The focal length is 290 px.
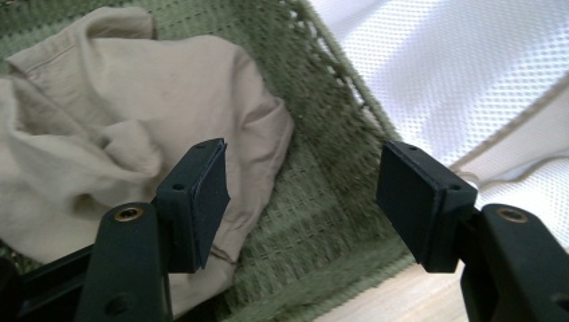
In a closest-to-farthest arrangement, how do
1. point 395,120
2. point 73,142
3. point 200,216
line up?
point 200,216 < point 73,142 < point 395,120

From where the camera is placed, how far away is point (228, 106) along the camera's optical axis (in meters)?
0.20

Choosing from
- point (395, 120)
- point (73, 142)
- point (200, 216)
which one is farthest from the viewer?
point (395, 120)

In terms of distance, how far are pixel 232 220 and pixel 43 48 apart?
0.669 ft

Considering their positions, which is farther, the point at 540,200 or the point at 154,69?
the point at 540,200

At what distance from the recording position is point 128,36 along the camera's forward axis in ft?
0.76

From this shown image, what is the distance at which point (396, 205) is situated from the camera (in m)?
0.10

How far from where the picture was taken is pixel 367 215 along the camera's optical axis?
8.68 inches

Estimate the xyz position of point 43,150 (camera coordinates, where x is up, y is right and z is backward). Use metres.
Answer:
(0.006, -0.131, -0.157)

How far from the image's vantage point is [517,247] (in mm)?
60

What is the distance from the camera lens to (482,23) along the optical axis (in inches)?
8.76

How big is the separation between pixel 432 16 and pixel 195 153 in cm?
24.4

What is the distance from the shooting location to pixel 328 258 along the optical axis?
0.792ft

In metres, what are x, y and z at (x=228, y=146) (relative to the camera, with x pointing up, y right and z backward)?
(0.010, -0.038, -0.201)

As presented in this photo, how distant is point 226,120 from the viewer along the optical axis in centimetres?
19.8

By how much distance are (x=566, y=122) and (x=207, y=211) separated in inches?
15.76

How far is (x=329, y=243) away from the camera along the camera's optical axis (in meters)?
0.25

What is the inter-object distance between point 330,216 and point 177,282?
13.1cm

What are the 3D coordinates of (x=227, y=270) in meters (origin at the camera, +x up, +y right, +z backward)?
(-0.078, -0.041, -0.207)

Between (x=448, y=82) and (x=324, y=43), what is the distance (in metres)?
0.11

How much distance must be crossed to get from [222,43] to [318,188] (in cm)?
14.3

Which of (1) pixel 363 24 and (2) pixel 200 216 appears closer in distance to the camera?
(2) pixel 200 216

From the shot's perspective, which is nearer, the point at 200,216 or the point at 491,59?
the point at 200,216
